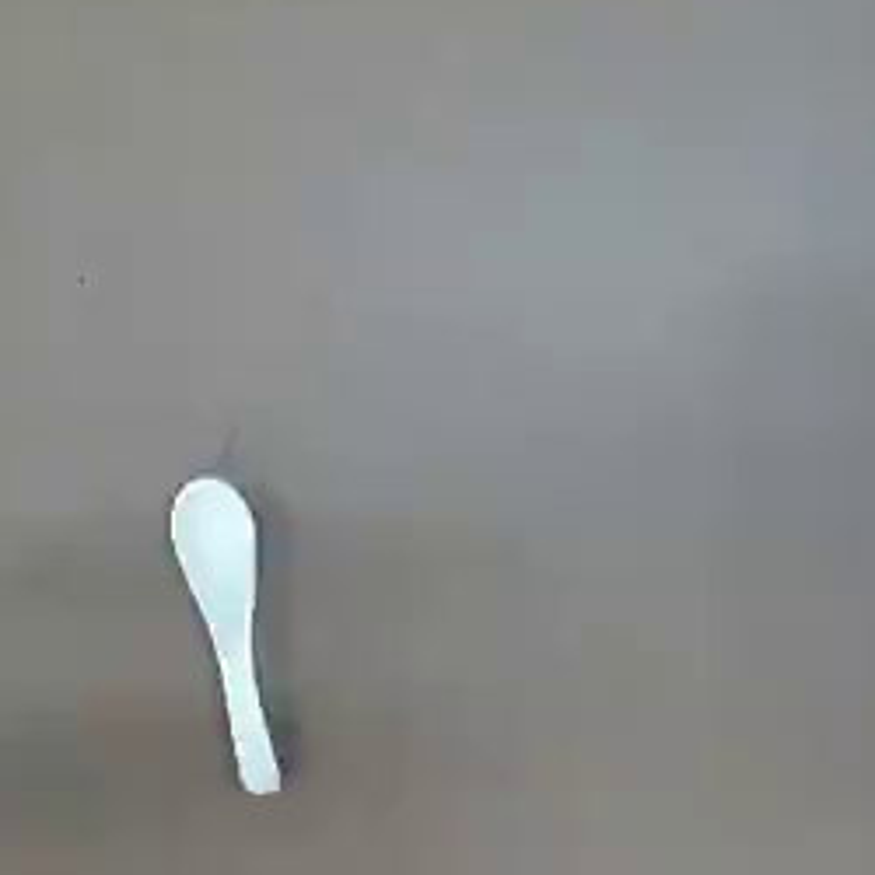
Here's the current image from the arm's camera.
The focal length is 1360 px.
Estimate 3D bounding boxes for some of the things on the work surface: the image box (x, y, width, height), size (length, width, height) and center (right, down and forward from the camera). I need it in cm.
- white plastic spoon: [172, 476, 108, 318]; [14.4, 3.4, 1.8]; [-9.1, 8.9, 60.2] cm

